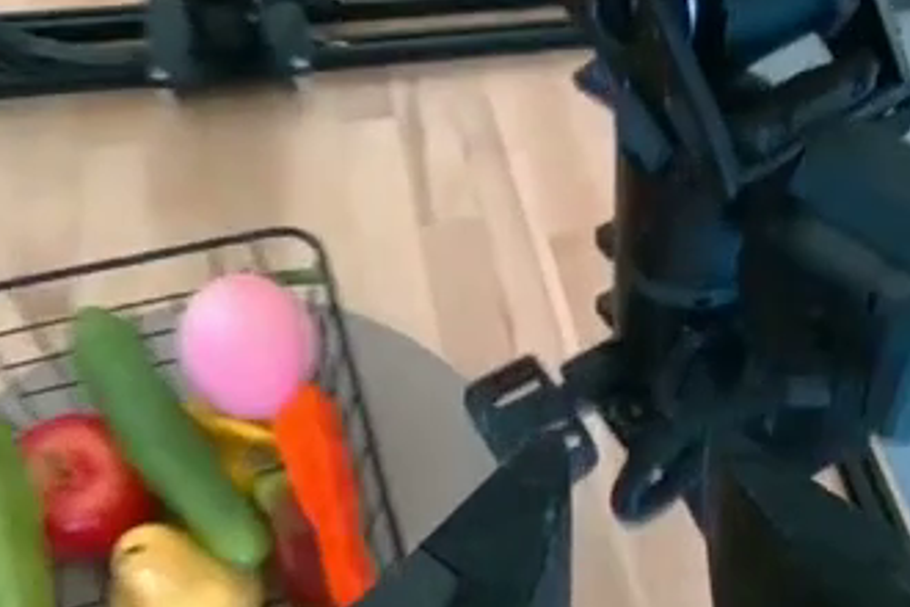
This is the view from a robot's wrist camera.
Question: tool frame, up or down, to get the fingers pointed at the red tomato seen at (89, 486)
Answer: Down.

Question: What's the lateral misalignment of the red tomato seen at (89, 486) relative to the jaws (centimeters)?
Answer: Left by 24.9 cm.

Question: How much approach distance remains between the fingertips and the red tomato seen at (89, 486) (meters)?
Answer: Approximately 0.311 m.

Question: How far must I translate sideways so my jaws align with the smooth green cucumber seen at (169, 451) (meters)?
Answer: Left by 0.203 m.

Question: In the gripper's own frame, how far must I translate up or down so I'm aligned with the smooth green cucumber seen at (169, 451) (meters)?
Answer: Down by 0.170 m.

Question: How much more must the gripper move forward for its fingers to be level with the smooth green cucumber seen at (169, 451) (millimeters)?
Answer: Approximately 312 mm.

